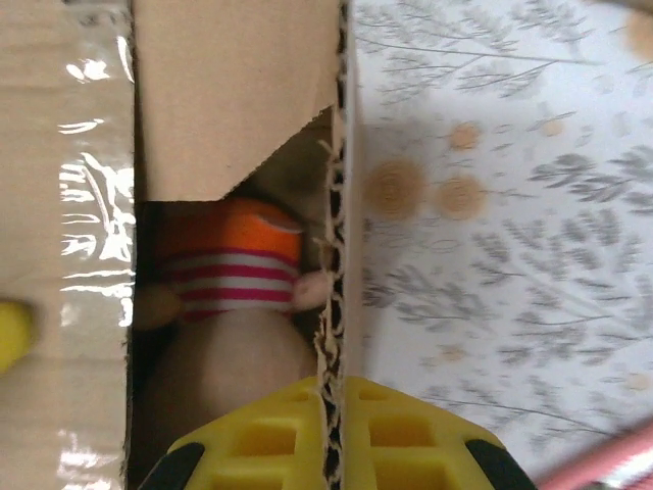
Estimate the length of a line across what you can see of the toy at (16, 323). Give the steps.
Physical span ≈ 1.8 cm
Endpoints: (16, 302), (16, 360)
Span in the image = 360 − 302 = 58 px
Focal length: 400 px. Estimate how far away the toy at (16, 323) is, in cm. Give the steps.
Depth = focal length × physical span / span in the image = 400 × 1.8 / 58 = 12.4 cm
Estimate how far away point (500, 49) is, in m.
0.241
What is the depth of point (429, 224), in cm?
25.7
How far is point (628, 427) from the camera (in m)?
0.218
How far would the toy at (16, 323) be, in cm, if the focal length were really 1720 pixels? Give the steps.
Depth = focal length × physical span / span in the image = 1720 × 1.8 / 58 = 53.4 cm
